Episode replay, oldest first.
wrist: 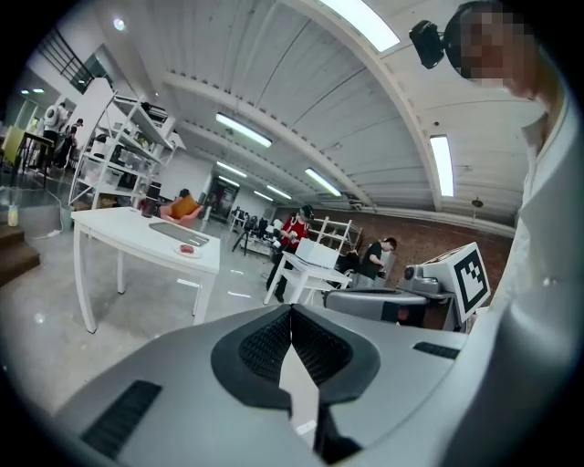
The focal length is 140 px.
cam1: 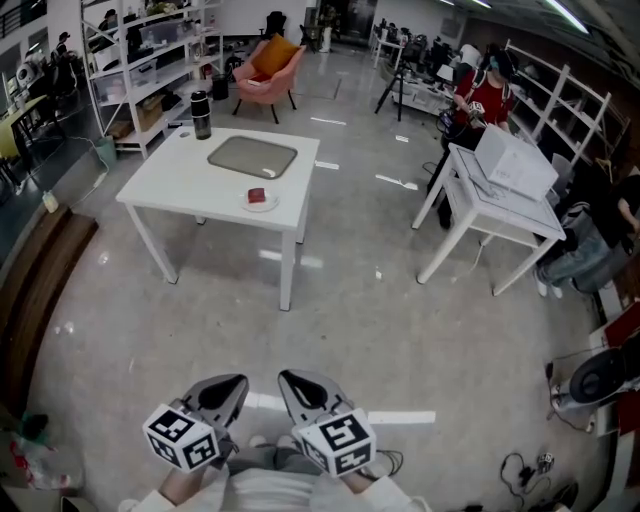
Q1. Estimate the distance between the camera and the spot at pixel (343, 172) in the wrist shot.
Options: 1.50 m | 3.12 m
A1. 3.12 m

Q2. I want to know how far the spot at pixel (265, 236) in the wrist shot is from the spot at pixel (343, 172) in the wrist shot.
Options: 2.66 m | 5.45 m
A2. 2.66 m

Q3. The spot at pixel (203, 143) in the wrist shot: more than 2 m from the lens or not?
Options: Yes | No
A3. Yes

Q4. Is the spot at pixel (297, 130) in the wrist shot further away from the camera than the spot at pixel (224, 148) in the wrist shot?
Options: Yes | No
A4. No

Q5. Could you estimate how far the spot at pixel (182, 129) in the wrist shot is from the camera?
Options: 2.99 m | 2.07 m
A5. 2.99 m

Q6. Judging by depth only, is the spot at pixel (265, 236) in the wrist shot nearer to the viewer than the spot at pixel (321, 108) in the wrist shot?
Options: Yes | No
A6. No

